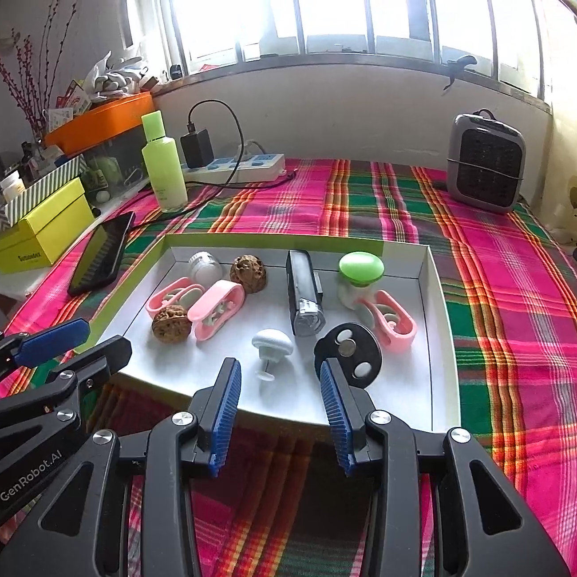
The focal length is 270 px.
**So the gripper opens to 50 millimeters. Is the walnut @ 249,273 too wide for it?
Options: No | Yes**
No

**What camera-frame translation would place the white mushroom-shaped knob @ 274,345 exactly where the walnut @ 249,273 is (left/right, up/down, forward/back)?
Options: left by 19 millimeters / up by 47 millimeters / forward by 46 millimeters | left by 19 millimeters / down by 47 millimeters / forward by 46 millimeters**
left by 19 millimeters / up by 47 millimeters / forward by 46 millimeters

